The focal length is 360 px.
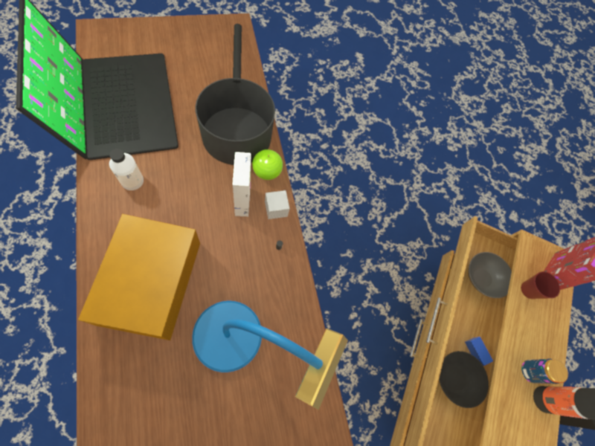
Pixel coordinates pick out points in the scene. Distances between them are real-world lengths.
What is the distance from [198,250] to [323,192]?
1.085m

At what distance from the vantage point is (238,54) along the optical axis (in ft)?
3.170

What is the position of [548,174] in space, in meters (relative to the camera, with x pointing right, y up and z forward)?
(1.469, 0.285, 2.109)

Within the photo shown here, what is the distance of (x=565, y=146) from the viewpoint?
7.251 ft

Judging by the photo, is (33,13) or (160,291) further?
(33,13)

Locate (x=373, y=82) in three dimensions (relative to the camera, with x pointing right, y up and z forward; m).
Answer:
(0.467, 0.858, 2.207)

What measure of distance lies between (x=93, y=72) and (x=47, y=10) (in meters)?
1.595

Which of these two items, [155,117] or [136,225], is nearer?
[136,225]

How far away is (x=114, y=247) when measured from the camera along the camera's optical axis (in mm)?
760

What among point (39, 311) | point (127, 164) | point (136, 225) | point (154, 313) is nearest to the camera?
point (154, 313)

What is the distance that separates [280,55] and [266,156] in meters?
1.533

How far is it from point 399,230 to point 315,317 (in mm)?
1114

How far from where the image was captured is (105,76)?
1.021 meters

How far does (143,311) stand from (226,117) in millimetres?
581

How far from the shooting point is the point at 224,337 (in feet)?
2.598

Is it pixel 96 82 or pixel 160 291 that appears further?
pixel 96 82

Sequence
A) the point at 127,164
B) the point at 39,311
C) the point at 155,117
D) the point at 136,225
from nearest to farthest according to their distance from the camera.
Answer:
1. the point at 136,225
2. the point at 127,164
3. the point at 155,117
4. the point at 39,311

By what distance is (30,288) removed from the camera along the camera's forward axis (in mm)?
1510

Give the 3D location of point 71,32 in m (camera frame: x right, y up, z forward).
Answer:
(-1.290, 1.087, 2.053)

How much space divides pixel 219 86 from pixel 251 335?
641 mm

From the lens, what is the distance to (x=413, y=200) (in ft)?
6.298

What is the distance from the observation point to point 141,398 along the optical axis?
74.3cm

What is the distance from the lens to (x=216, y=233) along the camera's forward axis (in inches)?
35.41
